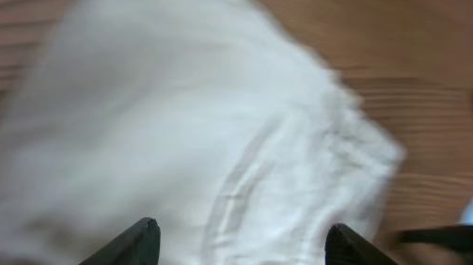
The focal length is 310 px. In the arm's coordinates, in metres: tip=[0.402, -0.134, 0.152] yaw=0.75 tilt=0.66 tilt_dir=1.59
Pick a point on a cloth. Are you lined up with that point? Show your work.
Cloth: at (182, 121)
Going straight down, the gripper lands at: (149, 172)
Offset right in the picture ≈ 0.026 m
Offset up in the picture ≈ 0.040 m
Picture right, in the arm's axes = (cos(yaw), sin(yaw)) = (cos(0.75), sin(0.75)) = (0.732, 0.682)
Picture up, in the arm's axes = (-sin(yaw), cos(yaw)) = (-0.682, 0.732)
Move = offset right × picture right + offset up × picture up = 0.026 × (0.732, 0.682) + 0.040 × (-0.682, 0.732) = (-0.008, 0.047) m
New position = tip + move = (0.402, -0.134) + (-0.008, 0.047) = (0.394, -0.087) m
Length of the move = √((-0.008)² + 0.047²) = 0.048 m
Lined up (within 0.02 m)? 0.048 ≥ 0.02, so no
